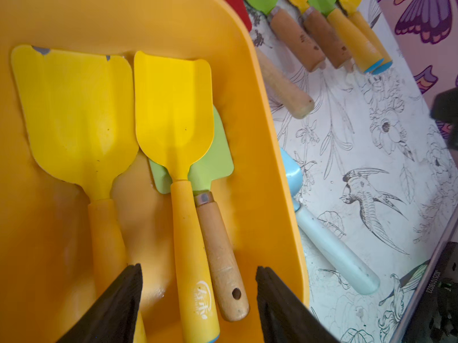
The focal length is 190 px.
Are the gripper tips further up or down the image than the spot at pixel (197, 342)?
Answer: up
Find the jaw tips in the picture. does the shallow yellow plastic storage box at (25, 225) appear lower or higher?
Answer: higher
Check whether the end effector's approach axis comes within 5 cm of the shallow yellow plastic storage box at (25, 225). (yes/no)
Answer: no
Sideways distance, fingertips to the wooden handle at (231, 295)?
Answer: right: 2.2 cm
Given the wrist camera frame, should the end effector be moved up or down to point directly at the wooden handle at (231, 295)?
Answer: down
